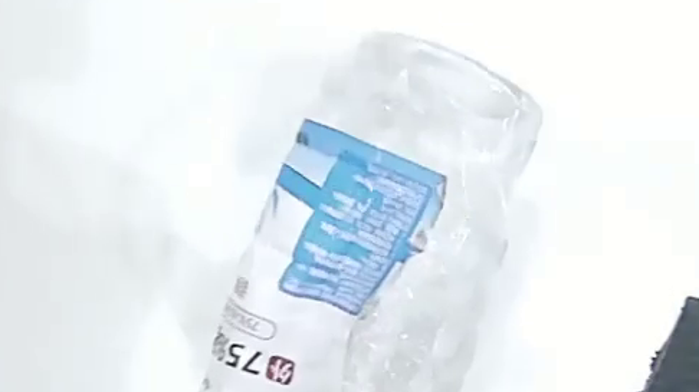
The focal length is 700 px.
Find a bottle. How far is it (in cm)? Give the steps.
Position in the image: (344, 339)
Edges: (229, 292), (458, 388)
Size in the image = sqrt((458 - 229)^2 + (388 - 292)^2) = 248 px
Real size ≈ 7.4 cm
Distance = focal length * real size / size in the image = 700 * 7.4 / 248 = 20.9 cm
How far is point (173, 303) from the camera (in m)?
0.238
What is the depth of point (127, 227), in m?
0.236
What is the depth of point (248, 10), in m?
0.231
